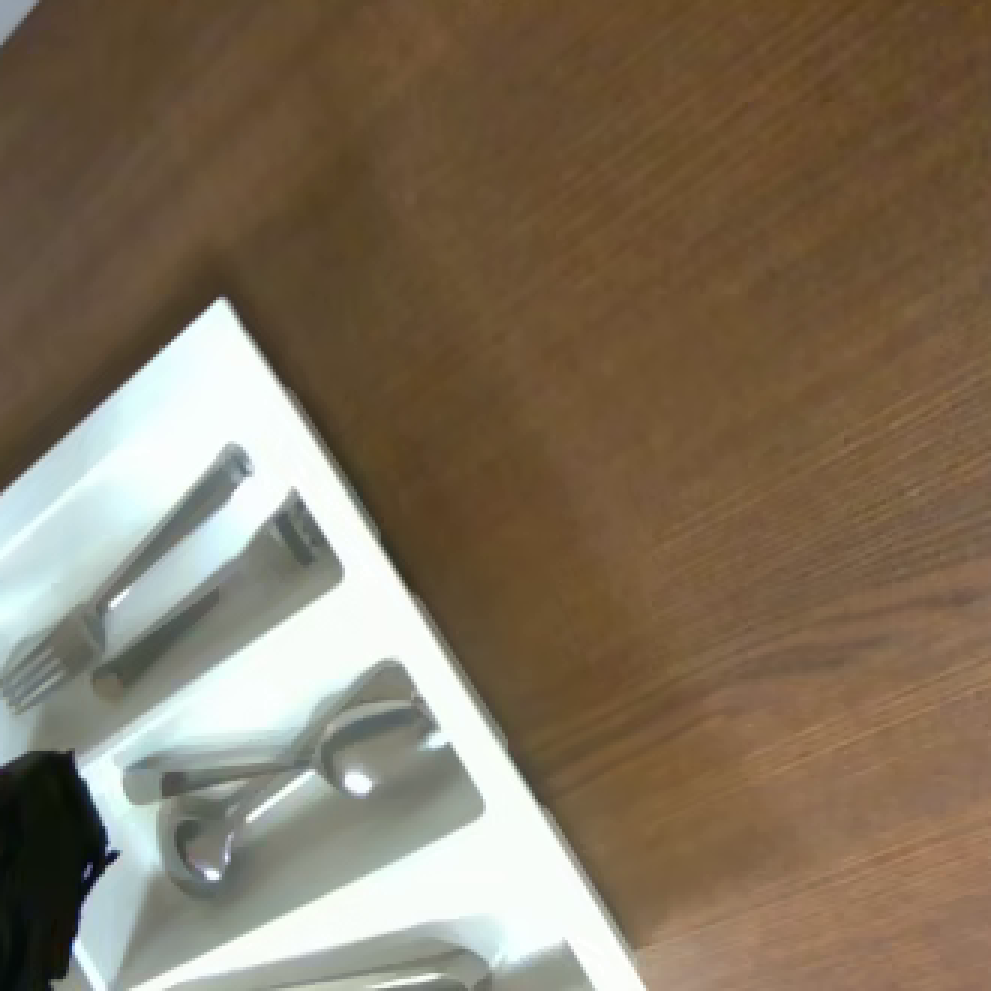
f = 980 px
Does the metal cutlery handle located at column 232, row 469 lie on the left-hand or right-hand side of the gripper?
left

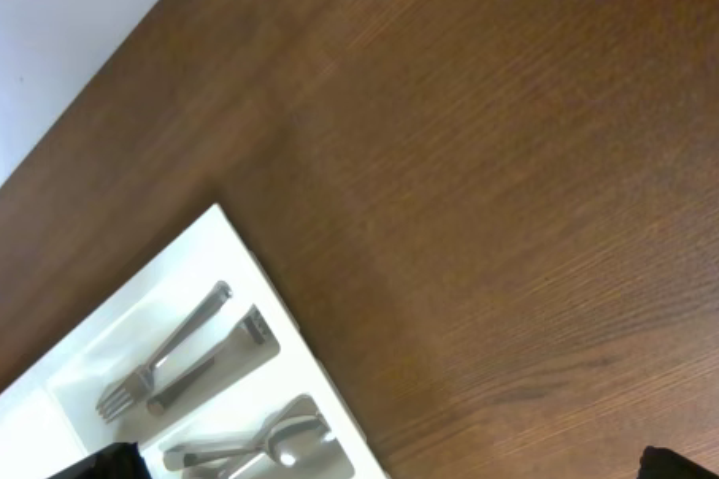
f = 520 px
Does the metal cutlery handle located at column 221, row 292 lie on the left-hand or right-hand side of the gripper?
left

